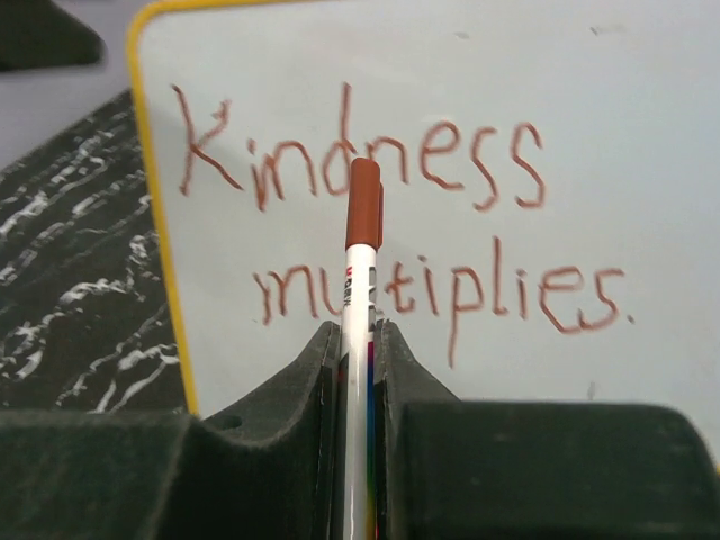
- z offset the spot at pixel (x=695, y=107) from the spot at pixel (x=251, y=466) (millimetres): 184
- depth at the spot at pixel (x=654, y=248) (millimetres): 249
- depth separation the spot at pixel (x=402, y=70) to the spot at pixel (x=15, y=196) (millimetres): 321
